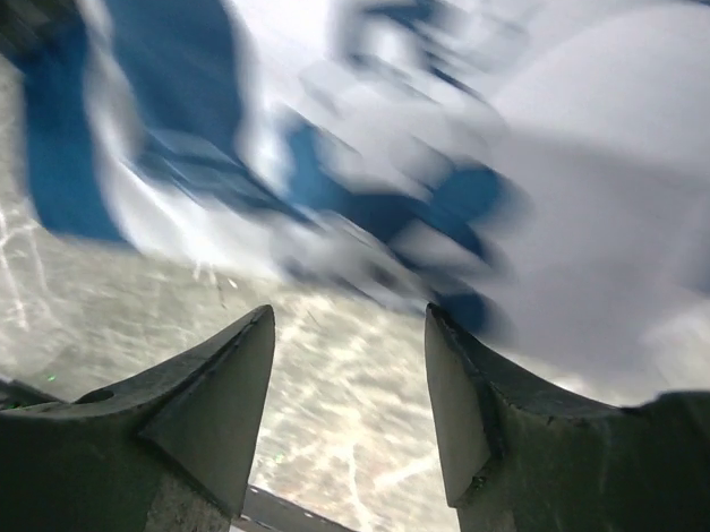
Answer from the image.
Weighing the point at (480, 368) against the point at (545, 508) for camera distance, the nearer is the point at (545, 508).
The distance between the lens and the point at (626, 33) is 3.9 inches.
From the viewpoint of this photo, the point at (545, 100) is 4.5 inches away.
The vector from the point at (182, 515) to the point at (373, 372) has a length of 5.7 inches.
Between the point at (373, 372) and the point at (182, 515), the nearer to the camera turns out to be the point at (182, 515).
The picture puts the point at (215, 105) at a depth of 6.0 inches.
